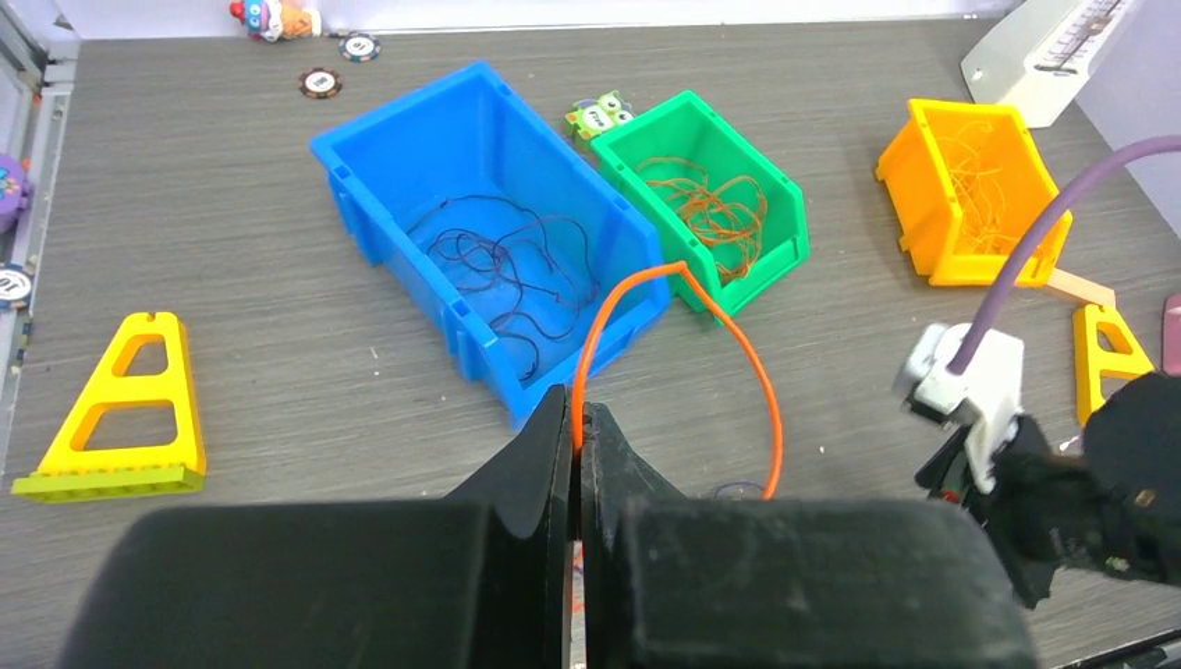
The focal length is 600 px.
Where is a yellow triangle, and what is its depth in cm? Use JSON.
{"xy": [1121, 363], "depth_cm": 55.4}
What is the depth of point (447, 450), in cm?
44.7
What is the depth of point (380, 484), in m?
0.430
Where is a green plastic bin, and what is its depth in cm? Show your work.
Position in the image: (678, 131)
Opposite edges: (645, 112), (775, 280)
Span in pixels = √((775 − 645)² + (280 − 112)²) = 212 px
Actual span ≈ 18.2 cm
Distance = focal length × actual span / span in pixels = 600 × 18.2 / 212 = 51.5 cm
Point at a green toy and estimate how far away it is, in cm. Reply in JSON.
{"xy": [584, 114], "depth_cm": 59.0}
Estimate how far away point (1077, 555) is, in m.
0.286
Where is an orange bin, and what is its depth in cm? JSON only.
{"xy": [990, 160], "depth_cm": 60.8}
